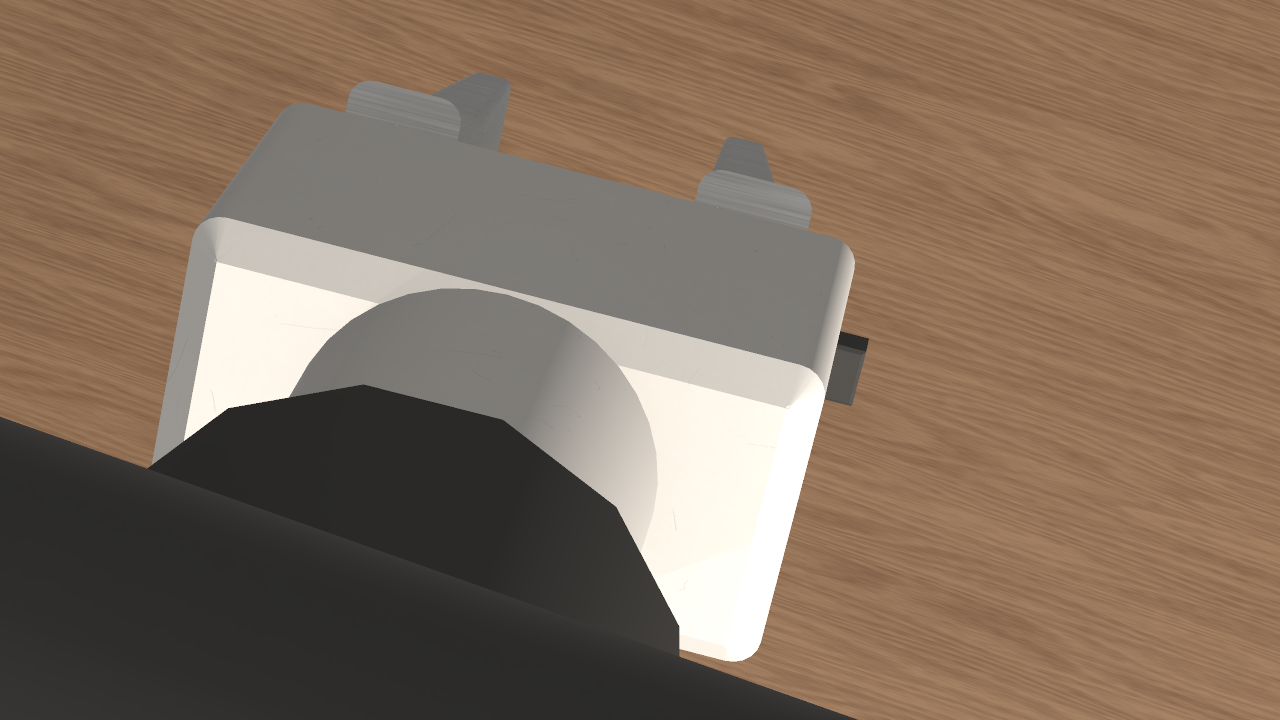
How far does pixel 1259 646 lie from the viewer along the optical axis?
5.010 feet

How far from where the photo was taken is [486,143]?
552mm

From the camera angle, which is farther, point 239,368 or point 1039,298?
point 1039,298

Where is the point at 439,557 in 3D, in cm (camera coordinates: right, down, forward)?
(-2.0, 2.0, 35.8)

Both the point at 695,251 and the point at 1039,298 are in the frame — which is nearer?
the point at 695,251

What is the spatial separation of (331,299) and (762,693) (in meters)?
0.132

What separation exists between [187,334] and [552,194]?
0.057 metres

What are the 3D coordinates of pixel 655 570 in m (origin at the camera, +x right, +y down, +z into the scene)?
(0.002, 0.027, 0.463)

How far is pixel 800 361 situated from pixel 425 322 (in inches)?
1.95

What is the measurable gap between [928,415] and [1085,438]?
2.66 inches

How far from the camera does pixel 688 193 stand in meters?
1.544

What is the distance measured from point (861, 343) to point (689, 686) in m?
0.183

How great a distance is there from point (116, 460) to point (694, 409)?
12.4 cm

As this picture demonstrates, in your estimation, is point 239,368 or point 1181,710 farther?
point 1181,710

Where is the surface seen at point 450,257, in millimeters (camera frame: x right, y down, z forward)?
(-24, -13, 461)

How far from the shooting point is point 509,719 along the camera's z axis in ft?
1.034

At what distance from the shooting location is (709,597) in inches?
18.23

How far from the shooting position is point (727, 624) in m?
0.464

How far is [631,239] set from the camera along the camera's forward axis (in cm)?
48.0

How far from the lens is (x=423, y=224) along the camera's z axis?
1.539 ft

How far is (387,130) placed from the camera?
19.57 inches
